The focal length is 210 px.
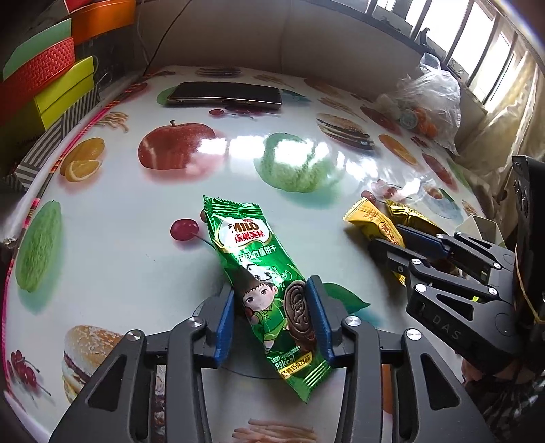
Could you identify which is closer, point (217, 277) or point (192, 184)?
point (217, 277)

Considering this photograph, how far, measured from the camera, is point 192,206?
0.496ft

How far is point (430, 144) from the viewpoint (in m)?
0.36

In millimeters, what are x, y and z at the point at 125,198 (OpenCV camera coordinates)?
(-121, -25, 142)

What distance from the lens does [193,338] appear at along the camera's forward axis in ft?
0.22

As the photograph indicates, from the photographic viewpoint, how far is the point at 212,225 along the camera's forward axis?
113mm

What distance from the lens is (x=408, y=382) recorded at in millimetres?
44

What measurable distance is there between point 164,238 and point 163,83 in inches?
12.23

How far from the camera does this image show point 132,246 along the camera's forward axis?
0.12 metres

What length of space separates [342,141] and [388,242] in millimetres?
160

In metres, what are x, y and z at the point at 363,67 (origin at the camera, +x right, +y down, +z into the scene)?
(0.224, -0.390, 0.358)

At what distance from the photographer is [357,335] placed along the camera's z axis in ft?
0.22

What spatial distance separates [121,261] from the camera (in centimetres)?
11.7

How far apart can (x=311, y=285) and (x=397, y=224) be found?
0.12 m

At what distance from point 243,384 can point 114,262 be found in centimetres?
11.6

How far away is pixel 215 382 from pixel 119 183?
0.569 ft

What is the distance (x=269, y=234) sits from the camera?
12.7 cm

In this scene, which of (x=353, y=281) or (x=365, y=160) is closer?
(x=353, y=281)

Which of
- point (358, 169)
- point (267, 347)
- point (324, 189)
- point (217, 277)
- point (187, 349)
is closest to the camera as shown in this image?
point (187, 349)

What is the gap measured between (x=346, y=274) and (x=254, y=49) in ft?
1.56

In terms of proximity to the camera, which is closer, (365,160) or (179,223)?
(179,223)

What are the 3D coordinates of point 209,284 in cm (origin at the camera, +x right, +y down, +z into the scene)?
(-3.8, 3.5, 12.5)

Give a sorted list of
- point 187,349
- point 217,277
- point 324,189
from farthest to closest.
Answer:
point 324,189, point 217,277, point 187,349
